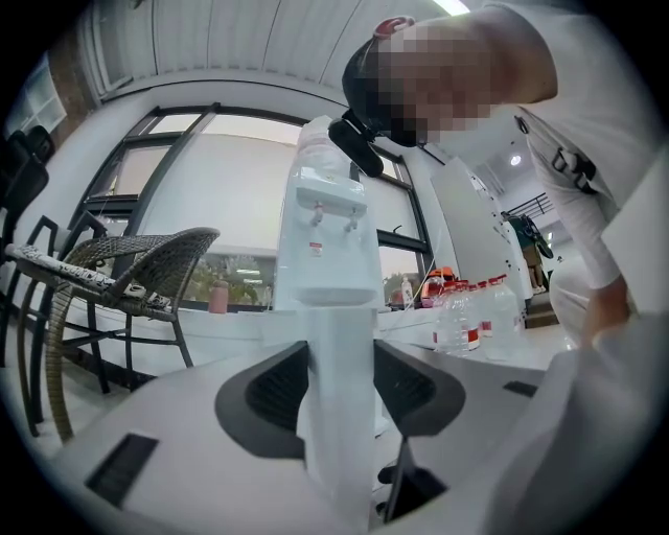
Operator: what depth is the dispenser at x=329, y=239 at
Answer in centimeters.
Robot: 46 centimetres.
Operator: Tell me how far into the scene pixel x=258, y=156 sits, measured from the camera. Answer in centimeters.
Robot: 117 centimetres.
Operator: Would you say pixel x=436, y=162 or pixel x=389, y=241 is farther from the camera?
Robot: Pixel x=436, y=162.
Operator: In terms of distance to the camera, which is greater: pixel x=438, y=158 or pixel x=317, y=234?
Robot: Pixel x=438, y=158.
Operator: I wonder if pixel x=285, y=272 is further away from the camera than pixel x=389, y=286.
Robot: No.
